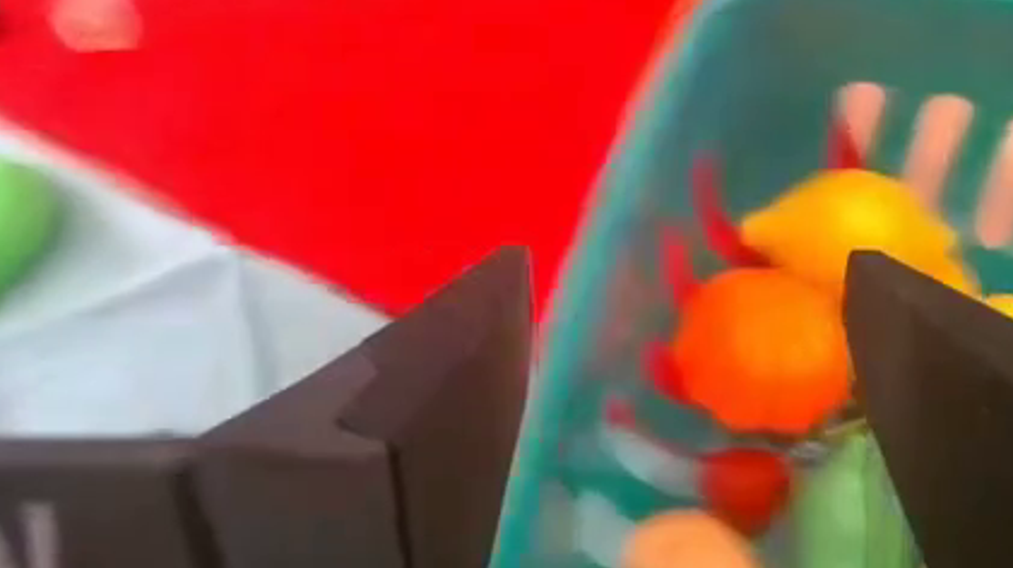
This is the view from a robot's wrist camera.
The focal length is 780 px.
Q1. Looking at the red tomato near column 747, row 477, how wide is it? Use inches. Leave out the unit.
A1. 1

